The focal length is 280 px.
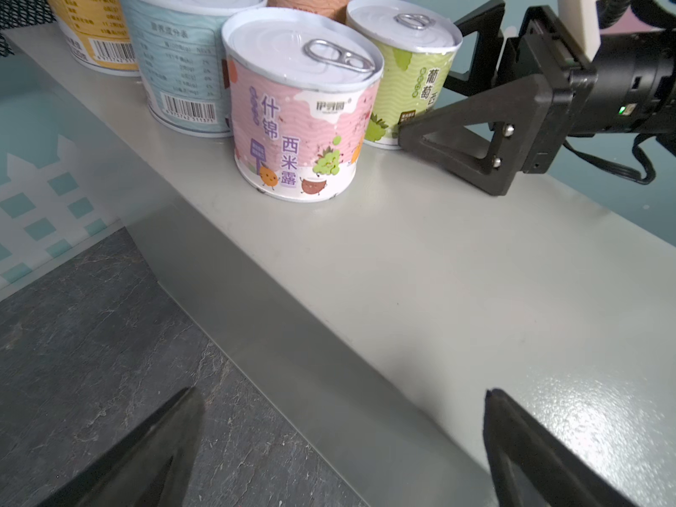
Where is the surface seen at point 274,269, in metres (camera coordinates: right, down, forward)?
(-0.029, 0.007, 0.133)

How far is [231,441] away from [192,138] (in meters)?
0.370

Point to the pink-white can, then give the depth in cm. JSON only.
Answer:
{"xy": [298, 109], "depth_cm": 11.8}

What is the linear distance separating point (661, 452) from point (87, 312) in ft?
1.987

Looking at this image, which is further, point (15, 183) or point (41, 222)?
point (41, 222)

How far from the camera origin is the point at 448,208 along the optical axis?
0.586 feet

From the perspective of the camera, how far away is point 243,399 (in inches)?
16.26

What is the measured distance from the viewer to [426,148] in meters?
0.188

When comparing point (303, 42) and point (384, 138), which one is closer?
point (303, 42)

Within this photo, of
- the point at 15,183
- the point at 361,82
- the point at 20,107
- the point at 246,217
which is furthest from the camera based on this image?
the point at 15,183

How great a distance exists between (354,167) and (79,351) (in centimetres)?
48.0

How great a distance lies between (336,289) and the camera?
5.24 inches

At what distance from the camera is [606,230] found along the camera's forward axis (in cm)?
19.7

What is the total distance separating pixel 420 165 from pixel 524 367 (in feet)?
0.427

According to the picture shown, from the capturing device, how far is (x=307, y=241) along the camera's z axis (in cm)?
14.5

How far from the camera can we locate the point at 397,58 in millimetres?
159

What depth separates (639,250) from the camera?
0.625 feet

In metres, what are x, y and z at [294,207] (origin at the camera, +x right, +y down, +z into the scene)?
(-0.024, -0.024, 0.156)
